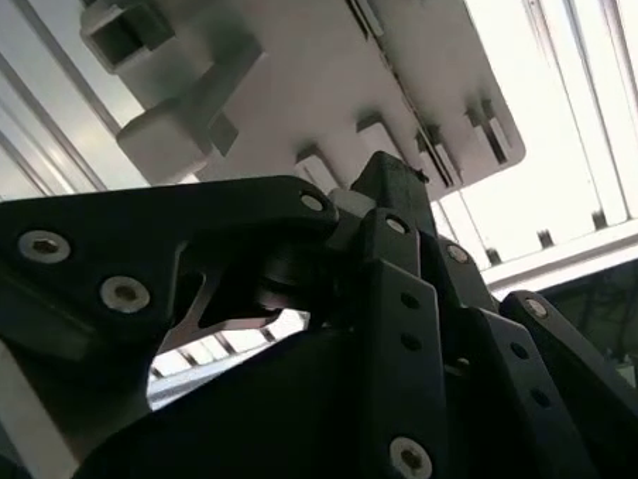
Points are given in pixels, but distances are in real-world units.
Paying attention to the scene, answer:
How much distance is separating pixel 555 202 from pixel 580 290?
112.3cm

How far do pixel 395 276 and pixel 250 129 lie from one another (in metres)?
0.285

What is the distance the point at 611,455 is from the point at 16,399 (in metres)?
0.093

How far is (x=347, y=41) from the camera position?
0.328m

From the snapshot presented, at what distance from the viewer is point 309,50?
13.12 inches

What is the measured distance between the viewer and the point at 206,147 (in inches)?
9.22

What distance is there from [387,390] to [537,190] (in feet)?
1.124

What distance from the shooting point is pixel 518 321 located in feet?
0.386

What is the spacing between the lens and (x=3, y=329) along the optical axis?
0.075m

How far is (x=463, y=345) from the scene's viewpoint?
0.332 ft

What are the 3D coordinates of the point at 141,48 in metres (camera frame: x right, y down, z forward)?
(-0.098, -0.106, 0.312)

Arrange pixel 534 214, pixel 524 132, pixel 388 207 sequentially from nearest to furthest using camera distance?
pixel 388 207
pixel 524 132
pixel 534 214

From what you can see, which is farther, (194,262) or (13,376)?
(194,262)

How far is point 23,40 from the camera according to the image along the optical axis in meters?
0.356

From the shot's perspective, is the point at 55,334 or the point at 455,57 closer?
the point at 55,334

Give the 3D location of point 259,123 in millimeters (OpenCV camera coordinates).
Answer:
(-38, -75, 364)

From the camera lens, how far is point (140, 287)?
0.079 metres

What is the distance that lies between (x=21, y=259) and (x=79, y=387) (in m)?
0.018

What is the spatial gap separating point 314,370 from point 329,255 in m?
0.036

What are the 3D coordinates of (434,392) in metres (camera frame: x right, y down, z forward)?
(0.016, 0.021, 0.078)

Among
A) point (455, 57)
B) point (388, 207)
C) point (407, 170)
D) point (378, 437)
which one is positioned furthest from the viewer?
point (455, 57)

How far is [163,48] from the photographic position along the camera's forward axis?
34.2 cm
